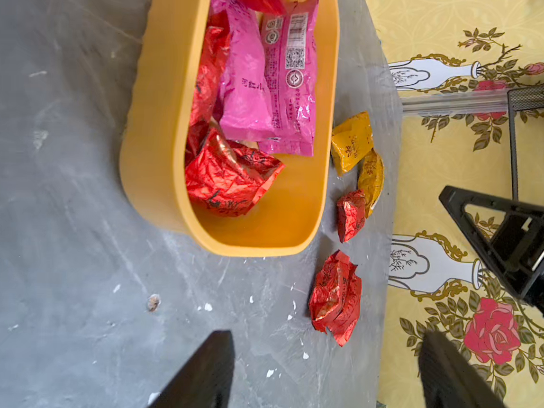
<question>Find the depth of the spot at (250, 355). Measure in centimetres. Round it.</question>
<answer>32 centimeters</answer>
<question>How far into the scene is the spot at (195, 407), counting from the camera? Measure in centimetres. Round it.</question>
<answer>8 centimeters</answer>
<question>So how far away from us is the spot at (439, 281) in this picture? Measure in centimetres. Round it.</question>
<answer>76 centimeters</answer>
<question>Answer this for the image: the spot at (94, 252) closer to the camera than the spot at (424, 253)?</question>
<answer>yep</answer>
<question>Find which of the spot at (360, 205) and the spot at (250, 271) lies farther from the camera.</question>
<answer>the spot at (360, 205)</answer>
<question>Estimate the real-world distance between the spot at (424, 253) and the spot at (250, 355). Measure in centimetres. Round it.</question>
<answer>63 centimeters</answer>
<question>Can you measure the spot at (94, 252) to the spot at (250, 271)? Measure in centimetres. Round it.</question>
<answer>15 centimeters</answer>
